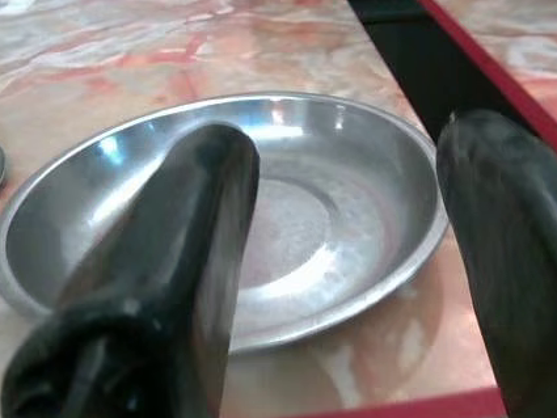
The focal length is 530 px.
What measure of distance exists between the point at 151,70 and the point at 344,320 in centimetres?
35.1

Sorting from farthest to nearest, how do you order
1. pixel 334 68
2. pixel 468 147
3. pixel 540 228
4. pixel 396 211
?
pixel 334 68, pixel 396 211, pixel 468 147, pixel 540 228

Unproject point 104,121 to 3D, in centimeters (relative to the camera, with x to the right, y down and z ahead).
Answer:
(-11.8, -6.0, 37.0)

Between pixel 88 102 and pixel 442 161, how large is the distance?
0.36 meters

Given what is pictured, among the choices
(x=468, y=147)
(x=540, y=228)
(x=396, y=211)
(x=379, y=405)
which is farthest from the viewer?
(x=396, y=211)

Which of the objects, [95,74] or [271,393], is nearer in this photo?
[271,393]

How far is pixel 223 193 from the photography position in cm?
7.5

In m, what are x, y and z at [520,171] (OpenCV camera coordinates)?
(0.032, -0.005, 0.067)

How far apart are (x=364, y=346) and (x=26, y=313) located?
0.12 m

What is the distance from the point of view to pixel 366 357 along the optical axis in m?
0.19

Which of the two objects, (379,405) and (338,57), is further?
(338,57)

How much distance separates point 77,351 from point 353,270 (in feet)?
0.53

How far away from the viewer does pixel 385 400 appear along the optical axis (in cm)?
17.9

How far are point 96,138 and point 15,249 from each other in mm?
77

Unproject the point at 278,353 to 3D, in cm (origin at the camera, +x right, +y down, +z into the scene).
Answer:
(0.0, 5.2, 19.4)

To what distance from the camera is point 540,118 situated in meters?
0.33

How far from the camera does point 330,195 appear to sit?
10.12 inches

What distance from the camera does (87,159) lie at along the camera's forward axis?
27.5cm

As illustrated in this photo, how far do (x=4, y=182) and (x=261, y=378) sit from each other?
0.20m

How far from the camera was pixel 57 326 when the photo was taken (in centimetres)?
6.5

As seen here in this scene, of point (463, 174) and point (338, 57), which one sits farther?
point (338, 57)

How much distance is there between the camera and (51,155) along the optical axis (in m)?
0.34

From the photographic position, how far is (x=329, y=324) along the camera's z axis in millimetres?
171
